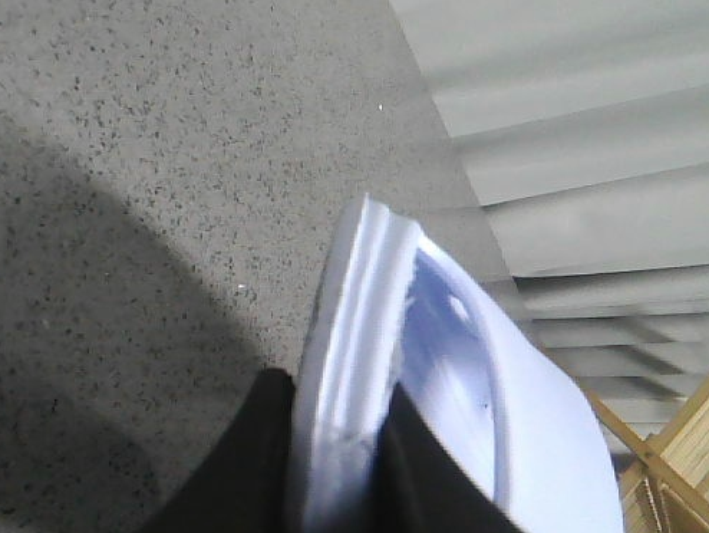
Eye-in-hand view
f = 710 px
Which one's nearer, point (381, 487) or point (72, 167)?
point (381, 487)
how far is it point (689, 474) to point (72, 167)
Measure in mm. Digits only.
1144
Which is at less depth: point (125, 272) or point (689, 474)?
point (125, 272)
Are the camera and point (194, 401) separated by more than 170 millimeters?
yep
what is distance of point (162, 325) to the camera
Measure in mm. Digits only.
260
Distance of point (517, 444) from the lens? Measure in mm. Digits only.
125
